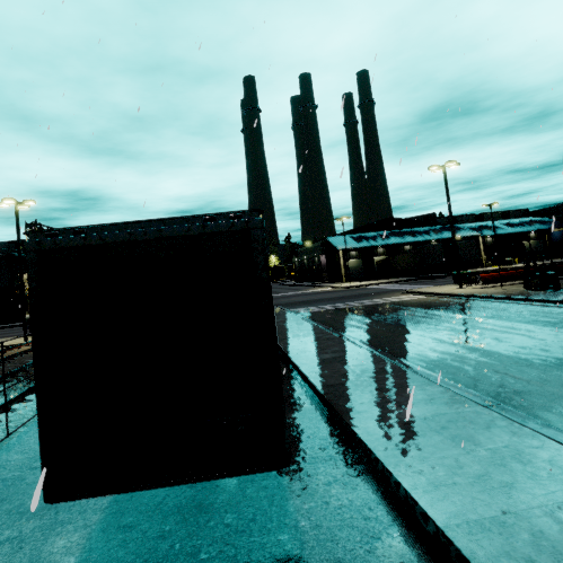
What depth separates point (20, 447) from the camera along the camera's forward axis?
7.76m

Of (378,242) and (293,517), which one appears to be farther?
(378,242)

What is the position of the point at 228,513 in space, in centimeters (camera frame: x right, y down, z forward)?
(-77, 326, 536)

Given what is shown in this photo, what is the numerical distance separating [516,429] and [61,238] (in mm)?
7065

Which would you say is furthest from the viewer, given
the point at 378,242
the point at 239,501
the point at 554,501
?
the point at 378,242

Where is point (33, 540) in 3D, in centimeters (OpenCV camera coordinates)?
(-345, 357, 508)

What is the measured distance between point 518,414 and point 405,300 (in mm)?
21814

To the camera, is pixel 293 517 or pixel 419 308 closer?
pixel 293 517

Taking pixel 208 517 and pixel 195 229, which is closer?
pixel 195 229

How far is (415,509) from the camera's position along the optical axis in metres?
4.65

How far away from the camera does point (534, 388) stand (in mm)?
8468

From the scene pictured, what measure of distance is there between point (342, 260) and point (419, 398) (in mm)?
50245

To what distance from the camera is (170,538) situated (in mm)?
4941

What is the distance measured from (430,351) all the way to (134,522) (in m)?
10.0

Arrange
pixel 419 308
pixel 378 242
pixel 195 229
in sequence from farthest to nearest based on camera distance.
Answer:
pixel 378 242
pixel 419 308
pixel 195 229

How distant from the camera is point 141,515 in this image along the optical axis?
547cm

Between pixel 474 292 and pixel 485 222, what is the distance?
5937cm

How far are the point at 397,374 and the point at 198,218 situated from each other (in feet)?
24.1

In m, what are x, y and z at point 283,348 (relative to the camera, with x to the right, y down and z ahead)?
(0.04, 2.46, 13.89)

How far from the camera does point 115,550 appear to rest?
189 inches

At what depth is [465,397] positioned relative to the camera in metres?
7.58

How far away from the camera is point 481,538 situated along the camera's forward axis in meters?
3.96

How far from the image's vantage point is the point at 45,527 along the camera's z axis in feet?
17.5
